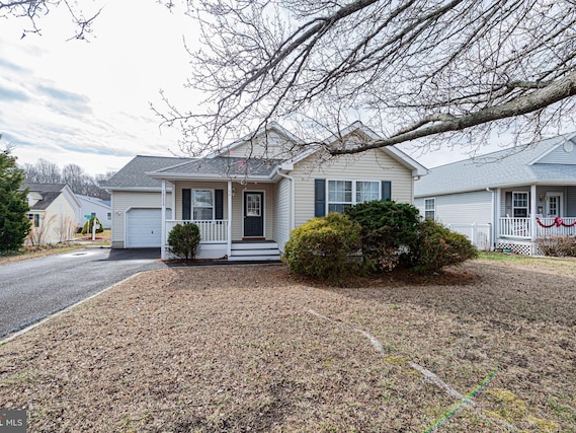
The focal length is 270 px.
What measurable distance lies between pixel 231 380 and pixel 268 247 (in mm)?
7946

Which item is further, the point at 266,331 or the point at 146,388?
the point at 266,331

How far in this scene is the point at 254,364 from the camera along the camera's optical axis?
2800 mm

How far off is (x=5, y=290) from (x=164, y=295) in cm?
379

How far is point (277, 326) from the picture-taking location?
3830 millimetres

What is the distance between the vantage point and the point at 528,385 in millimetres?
2567

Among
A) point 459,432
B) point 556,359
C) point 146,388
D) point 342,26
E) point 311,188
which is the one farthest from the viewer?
point 311,188

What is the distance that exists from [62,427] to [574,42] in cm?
828

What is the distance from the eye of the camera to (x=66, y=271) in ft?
26.2

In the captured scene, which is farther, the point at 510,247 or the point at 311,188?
the point at 510,247

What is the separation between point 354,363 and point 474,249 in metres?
5.75

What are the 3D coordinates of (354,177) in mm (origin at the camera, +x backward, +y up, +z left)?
(-9736, 1356, -2335)

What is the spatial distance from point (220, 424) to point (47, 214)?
23.1 metres

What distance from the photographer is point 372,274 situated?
7.34 meters

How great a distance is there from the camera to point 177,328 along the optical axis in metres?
3.72

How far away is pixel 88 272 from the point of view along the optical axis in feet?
25.6

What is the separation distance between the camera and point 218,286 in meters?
6.07

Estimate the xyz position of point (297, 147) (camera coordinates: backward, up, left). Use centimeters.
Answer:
(-593, 149, -19)

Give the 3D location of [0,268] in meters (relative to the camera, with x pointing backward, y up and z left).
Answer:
(-8.56, -1.66, 9.24)

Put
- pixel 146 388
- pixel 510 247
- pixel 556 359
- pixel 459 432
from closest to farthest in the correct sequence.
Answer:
pixel 459 432, pixel 146 388, pixel 556 359, pixel 510 247

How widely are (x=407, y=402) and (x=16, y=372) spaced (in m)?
3.61

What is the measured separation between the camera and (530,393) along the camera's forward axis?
2445 millimetres

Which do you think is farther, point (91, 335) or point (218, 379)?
point (91, 335)
